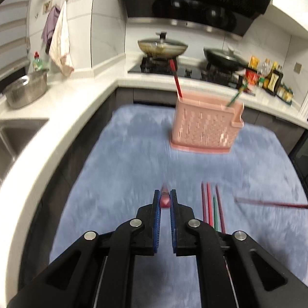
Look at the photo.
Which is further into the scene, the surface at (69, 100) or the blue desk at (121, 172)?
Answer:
The surface at (69, 100).
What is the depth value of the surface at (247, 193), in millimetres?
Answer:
315mm.
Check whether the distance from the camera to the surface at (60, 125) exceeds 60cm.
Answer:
No.
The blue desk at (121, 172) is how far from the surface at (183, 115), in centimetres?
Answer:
19.7cm.
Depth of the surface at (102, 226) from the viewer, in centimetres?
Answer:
25.4cm.
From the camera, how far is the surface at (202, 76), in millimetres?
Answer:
738mm.
